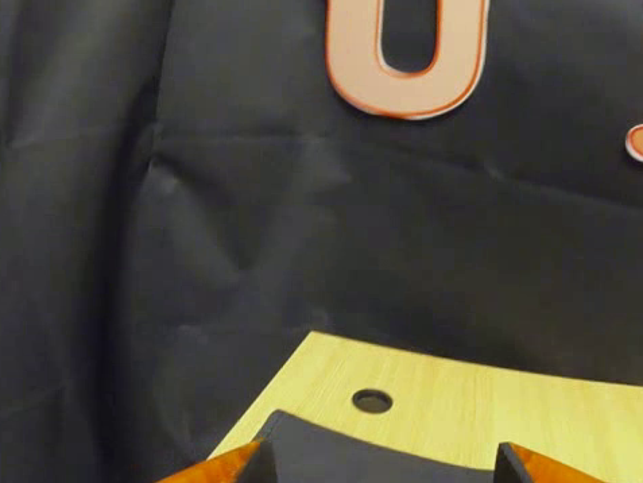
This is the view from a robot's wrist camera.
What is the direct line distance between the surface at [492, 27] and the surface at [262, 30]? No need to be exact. Approx. 310 millimeters.
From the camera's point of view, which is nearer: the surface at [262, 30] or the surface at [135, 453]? The surface at [262, 30].
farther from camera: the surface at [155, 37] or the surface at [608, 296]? The surface at [155, 37].
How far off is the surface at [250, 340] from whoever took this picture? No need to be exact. Approx. 696 millimeters.
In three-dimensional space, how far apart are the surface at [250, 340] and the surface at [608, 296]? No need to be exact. Approx. 562 millimeters.
